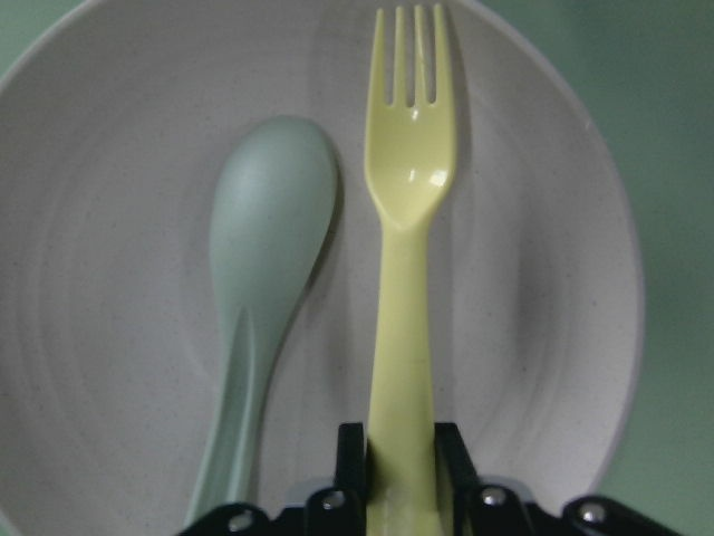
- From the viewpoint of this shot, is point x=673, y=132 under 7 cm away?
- No.
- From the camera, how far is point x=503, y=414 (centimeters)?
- 16.1 cm.
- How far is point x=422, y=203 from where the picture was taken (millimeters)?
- 153 mm.
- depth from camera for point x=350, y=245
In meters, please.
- 0.162 m.
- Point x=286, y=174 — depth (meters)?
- 0.153 m.
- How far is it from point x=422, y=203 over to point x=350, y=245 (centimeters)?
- 2.6 cm.
